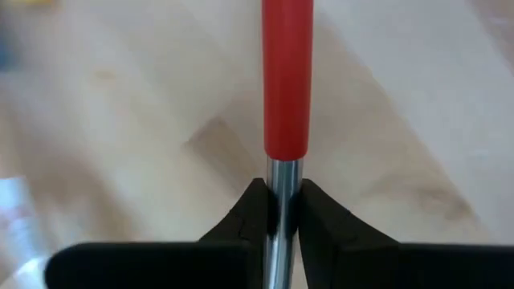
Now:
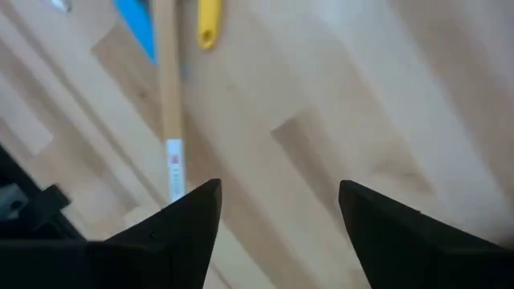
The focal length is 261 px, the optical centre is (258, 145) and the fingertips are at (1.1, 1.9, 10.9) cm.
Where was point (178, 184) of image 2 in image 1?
[34, 249]
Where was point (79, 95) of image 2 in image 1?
out of view
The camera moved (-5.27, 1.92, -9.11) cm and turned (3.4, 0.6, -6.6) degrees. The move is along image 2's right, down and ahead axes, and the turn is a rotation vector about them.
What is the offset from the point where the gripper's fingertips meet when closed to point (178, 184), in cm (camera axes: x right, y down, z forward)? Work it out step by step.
In image 1: (34, 249)
Lens distortion: small
Without the rotation = (34, 249) rotated by (-3.4, -0.6, 6.6) degrees = (12, 241)
Disparity in x = 12 - 178 = -166 px
Pixels from centre = 12 - 258 = -246 px
Depth = (focal length * move right - pixels from centre * move ahead) / disparity = (261 * (-5.27) - (-246) * (-9.11)) / (-166) = (-1375.47 - 2241.06) / (-166) = -3616.53 / (-166) = 21.8 cm
Right of the camera = (x - centre x) * depth / focal length = (178 - 258) * 21.8 / 261 = -6.7 cm
Down from the camera = (y - centre y) * depth / focal length = (184 - 145) * 21.8 / 261 = 3.3 cm
Offset = (right, down, depth) - fingertips = (-6.7, 3.3, 21.8) - (1.1, 1.9, 10.9) = (-7.8, 1.4, 10.9) cm
Between the fingers? no
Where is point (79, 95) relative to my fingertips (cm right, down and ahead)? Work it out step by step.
In image 1: out of view, so can't triangulate
Depth ~ 24.2 cm
Right of the camera ~ -16.8 cm
Down from the camera ~ -4.6 cm
Offset = (right, down, depth) - fingertips = (-16.8, -4.6, 24.2) - (1.1, 1.9, 10.9) = (-17.9, -6.5, 13.3) cm
Between the fingers? no
